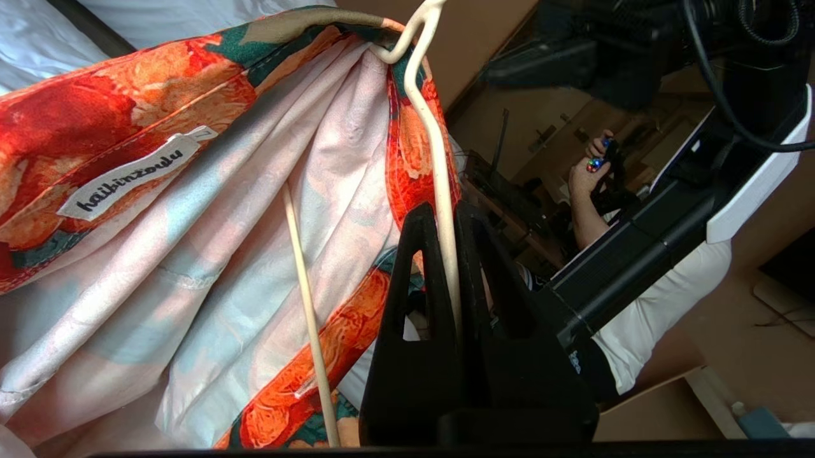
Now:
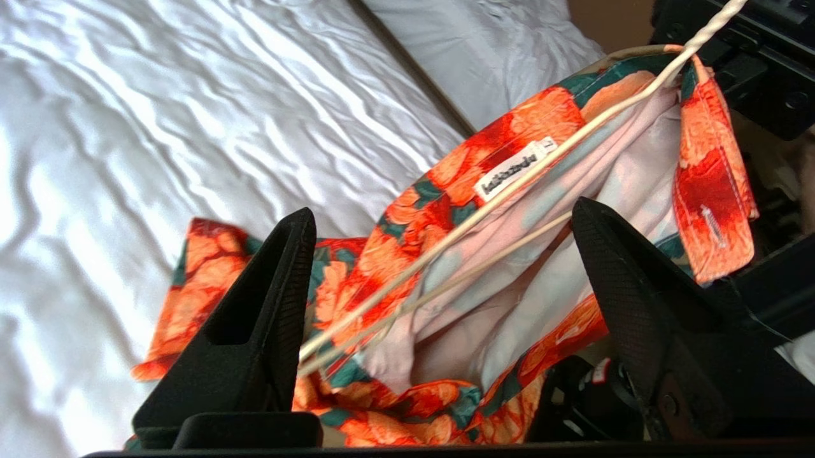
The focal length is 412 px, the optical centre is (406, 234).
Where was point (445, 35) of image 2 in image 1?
hidden
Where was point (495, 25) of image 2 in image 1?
hidden
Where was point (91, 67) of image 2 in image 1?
out of view
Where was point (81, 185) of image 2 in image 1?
out of view
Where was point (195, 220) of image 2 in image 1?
out of view
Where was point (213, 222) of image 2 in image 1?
out of view
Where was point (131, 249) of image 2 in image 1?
out of view
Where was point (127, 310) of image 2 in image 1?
out of view
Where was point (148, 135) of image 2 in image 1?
out of view
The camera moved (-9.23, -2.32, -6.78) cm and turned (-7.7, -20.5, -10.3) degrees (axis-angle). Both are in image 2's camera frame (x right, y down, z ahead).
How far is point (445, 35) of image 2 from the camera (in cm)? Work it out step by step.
In image 1: hidden, so can't triangulate
Depth by eye ≈ 143.3 cm
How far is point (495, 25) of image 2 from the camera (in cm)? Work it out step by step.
In image 1: hidden, so can't triangulate
Depth by eye ≈ 143.5 cm
